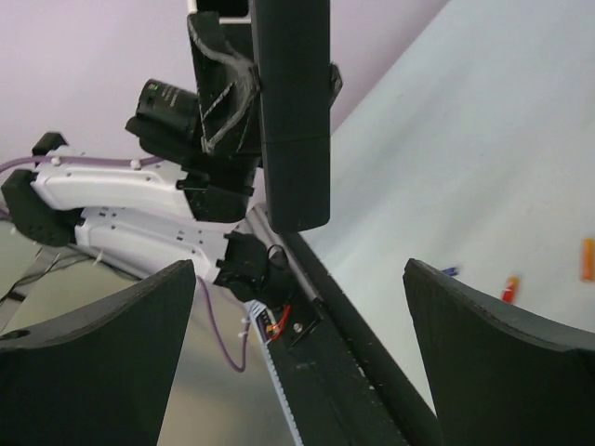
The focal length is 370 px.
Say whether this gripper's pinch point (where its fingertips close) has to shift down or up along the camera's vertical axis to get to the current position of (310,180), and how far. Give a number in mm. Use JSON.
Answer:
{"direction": "up", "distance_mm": 40}

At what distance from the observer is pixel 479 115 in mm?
529

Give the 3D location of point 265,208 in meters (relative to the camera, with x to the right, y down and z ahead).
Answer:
(-0.084, -0.039, 0.844)

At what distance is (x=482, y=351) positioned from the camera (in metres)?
0.085

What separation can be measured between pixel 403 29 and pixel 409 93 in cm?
22.3

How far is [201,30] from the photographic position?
9.18 inches

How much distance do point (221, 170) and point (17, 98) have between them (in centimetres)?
51.4

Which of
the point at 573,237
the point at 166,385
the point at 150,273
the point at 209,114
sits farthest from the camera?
the point at 150,273

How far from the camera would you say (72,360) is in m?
0.071

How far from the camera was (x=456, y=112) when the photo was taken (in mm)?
567

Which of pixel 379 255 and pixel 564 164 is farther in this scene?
pixel 379 255

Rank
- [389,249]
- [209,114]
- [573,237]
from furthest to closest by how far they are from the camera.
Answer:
1. [389,249]
2. [573,237]
3. [209,114]

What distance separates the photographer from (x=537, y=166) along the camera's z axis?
0.424m

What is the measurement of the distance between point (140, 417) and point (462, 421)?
0.088m

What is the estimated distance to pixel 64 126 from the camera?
2.193 feet

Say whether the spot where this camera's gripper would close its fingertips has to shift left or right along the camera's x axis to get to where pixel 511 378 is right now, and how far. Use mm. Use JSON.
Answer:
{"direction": "right", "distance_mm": 44}

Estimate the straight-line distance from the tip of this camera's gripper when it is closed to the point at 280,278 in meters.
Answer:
0.443

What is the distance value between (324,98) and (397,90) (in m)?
0.599

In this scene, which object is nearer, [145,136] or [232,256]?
[145,136]

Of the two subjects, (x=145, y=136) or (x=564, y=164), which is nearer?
(x=145, y=136)

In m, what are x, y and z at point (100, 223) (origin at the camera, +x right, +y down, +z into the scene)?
(-0.255, -0.003, 0.458)

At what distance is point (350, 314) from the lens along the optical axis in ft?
1.712

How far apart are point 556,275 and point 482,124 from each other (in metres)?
0.253

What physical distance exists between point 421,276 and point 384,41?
0.802 meters

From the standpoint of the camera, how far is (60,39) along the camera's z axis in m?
0.605

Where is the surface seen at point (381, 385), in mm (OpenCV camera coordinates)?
(96, 192, 434)

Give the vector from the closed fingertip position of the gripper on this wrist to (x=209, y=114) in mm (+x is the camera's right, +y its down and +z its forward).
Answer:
(-59, -90, 89)
